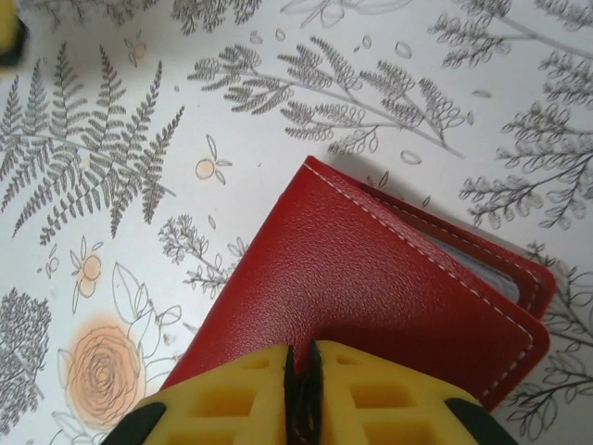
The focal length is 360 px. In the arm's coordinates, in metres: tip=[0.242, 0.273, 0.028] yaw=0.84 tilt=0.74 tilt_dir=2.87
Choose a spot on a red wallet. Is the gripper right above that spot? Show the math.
Red wallet: at (348, 266)
Spot straight below the gripper: (307, 358)
Error right in the picture ≈ 0.013 m
Error up in the picture ≈ 0.023 m
Picture right, in the arm's axes = (cos(yaw), sin(yaw)) = (cos(0.84), sin(0.84)) = (0.667, 0.745)
Picture up, in the arm's axes = (-sin(yaw), cos(yaw)) = (-0.745, 0.667)
Move = error right * picture right + error up * picture up = 0.013 * (0.667, 0.745) + 0.023 * (-0.745, 0.667) = (-0.008, 0.025) m
Goal = tip + move = (0.242, 0.273) + (-0.008, 0.025) = (0.234, 0.298) m
Distance to move = sqrt((-0.008)^2 + 0.025^2) = 0.026 m
Lined up (within 0.02 m)? 0.026 >= 0.02, so no
